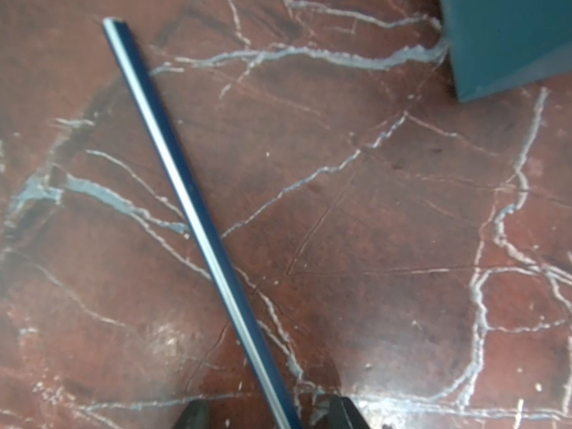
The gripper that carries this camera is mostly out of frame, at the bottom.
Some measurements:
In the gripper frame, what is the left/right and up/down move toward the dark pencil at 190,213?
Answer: Shift 2 centimeters to the left and 5 centimeters up.
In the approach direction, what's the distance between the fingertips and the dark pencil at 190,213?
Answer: Approx. 2 centimeters.
